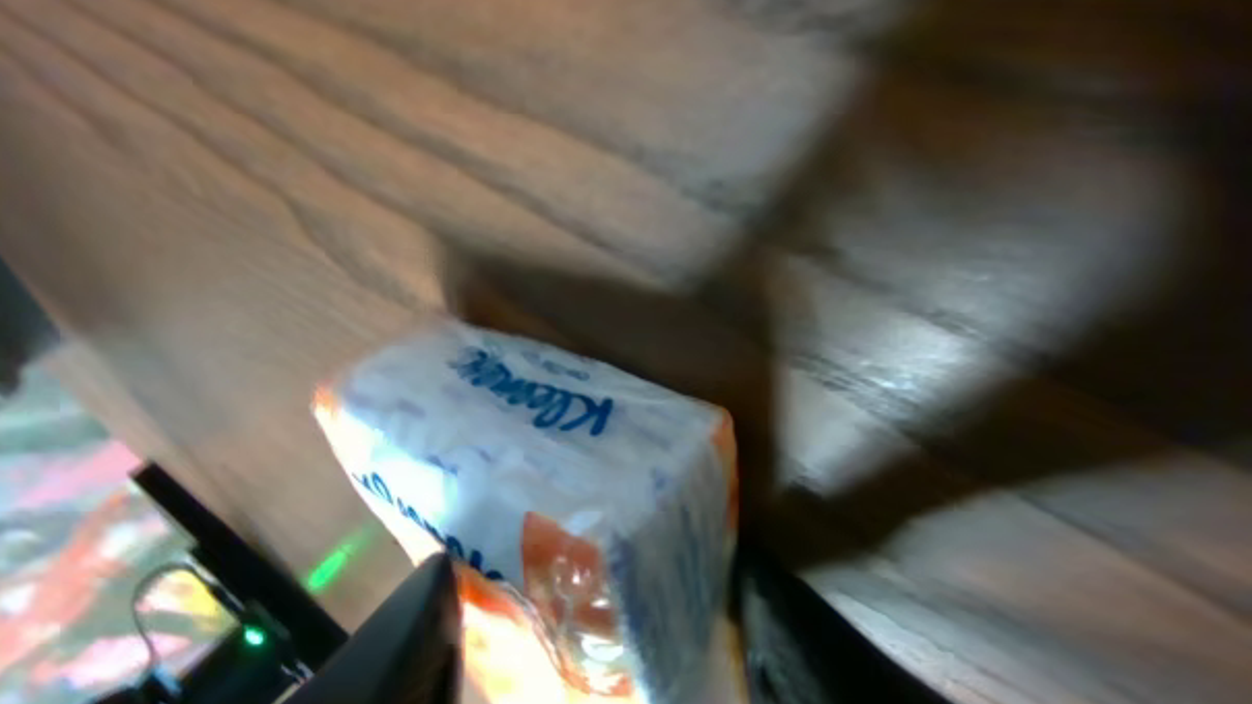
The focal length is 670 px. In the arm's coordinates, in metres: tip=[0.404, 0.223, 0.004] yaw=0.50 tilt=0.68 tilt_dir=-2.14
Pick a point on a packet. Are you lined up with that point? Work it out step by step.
Packet: at (532, 464)
Where the gripper would land, going straight down: (582, 598)
Error right in the picture ≈ -0.006 m
Error up in the picture ≈ 0.026 m
Picture right, in the arm's axes = (cos(yaw), sin(yaw)) = (cos(0.50), sin(0.50)) = (0.878, 0.479)
Picture up, in the arm's axes = (-sin(yaw), cos(yaw)) = (-0.479, 0.878)
Move = error right × picture right + error up × picture up = -0.006 × (0.878, 0.479) + 0.026 × (-0.479, 0.878) = (-0.018, 0.020) m
Target = tip + move = (0.404, 0.223) + (-0.018, 0.020) = (0.386, 0.243) m
Distance to move = √((-0.018)² + 0.020²) = 0.027 m
Lined up (within 0.02 m)? 0.027 ≥ 0.02, so no
